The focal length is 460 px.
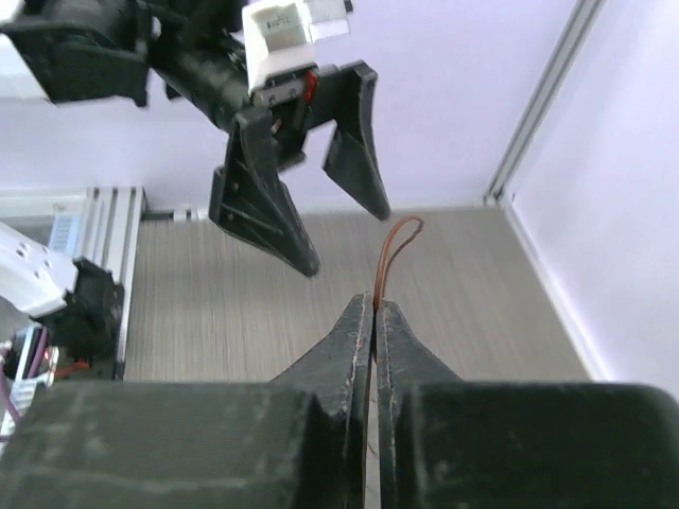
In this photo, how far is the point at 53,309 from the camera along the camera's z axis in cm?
54.4

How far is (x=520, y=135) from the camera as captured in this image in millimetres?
880

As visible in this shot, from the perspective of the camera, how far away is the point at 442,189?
991 mm

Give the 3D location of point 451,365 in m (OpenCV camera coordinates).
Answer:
(0.176, 0.174, 0.705)

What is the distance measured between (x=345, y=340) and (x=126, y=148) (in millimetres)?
799

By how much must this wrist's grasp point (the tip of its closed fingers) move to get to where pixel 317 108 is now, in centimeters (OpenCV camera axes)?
(-2.7, -12.8, 20.3)

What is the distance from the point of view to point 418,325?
747 millimetres

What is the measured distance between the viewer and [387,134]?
2.793 ft

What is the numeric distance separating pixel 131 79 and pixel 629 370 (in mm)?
753

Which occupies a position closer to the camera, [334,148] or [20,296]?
[334,148]

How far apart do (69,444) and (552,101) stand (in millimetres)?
928

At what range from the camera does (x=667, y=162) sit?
58.6 cm

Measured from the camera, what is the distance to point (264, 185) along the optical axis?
0.31 meters

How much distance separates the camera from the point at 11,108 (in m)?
0.71

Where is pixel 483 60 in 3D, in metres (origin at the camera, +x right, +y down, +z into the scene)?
(0.245, -0.330, 0.759)

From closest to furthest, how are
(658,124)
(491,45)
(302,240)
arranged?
(302,240) < (658,124) < (491,45)

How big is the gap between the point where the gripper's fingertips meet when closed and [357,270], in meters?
0.66

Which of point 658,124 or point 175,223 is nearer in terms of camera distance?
point 658,124

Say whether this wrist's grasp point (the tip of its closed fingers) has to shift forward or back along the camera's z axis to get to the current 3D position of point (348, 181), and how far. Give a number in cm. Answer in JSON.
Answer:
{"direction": "forward", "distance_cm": 25.0}

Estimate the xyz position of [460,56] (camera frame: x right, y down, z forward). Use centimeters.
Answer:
(20.4, -33.1, 74.9)

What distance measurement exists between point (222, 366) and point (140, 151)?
1.291 feet

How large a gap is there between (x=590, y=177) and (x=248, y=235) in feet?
2.08

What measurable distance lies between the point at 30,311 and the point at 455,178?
2.514 ft

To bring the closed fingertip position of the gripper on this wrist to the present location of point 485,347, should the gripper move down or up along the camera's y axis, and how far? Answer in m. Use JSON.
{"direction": "down", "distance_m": 0.134}

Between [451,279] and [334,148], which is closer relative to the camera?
[334,148]

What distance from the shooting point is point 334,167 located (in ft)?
1.32

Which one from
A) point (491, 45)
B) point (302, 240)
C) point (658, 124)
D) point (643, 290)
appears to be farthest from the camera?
point (491, 45)
